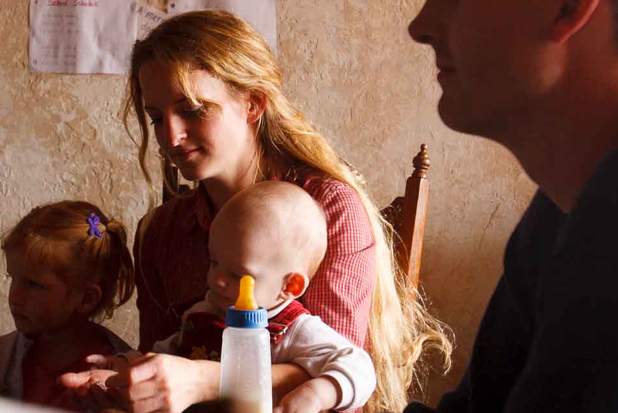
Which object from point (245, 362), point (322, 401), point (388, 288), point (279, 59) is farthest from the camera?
point (279, 59)

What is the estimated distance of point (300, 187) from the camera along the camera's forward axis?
2019mm

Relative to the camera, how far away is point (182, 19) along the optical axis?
6.74ft

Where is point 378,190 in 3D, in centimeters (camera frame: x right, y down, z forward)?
(20, -5, 309)

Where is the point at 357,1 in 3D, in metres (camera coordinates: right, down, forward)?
(0.14, -0.59, 3.06)

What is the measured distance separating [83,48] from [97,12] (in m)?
0.11

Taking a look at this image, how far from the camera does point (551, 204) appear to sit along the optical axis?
45.7 inches

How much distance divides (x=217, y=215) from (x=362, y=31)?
4.46ft

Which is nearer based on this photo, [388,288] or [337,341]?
[337,341]

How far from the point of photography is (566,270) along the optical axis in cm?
82

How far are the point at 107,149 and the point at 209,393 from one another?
5.36 ft

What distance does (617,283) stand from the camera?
2.55 ft

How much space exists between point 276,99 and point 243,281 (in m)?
0.98

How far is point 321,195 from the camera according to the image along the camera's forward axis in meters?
2.00

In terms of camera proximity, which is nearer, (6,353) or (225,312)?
(225,312)

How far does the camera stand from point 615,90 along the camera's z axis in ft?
3.37

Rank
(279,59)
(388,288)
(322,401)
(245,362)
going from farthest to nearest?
(279,59)
(388,288)
(322,401)
(245,362)

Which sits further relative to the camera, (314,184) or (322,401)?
(314,184)

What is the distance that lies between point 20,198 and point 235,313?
1948mm

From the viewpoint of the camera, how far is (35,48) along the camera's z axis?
9.79 feet

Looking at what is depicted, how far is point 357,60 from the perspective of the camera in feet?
10.1

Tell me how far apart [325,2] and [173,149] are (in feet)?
3.83

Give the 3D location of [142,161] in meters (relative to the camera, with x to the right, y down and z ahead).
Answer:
(-0.37, -0.10, 2.37)
